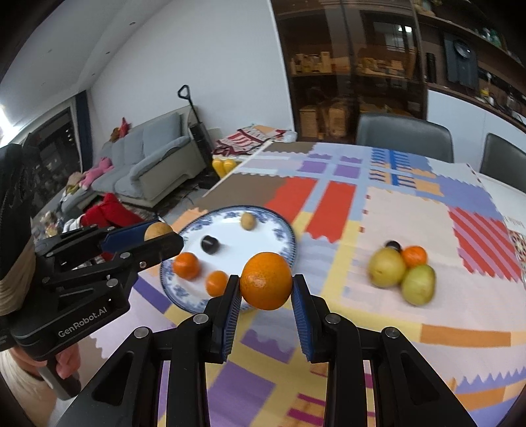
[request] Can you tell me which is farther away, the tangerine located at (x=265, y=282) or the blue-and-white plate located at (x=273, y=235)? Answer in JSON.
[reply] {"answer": "blue-and-white plate"}
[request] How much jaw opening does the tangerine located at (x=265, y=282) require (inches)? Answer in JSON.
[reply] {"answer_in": 1.1}
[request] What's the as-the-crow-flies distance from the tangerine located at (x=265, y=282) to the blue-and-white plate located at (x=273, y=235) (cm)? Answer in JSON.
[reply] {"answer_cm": 21.5}
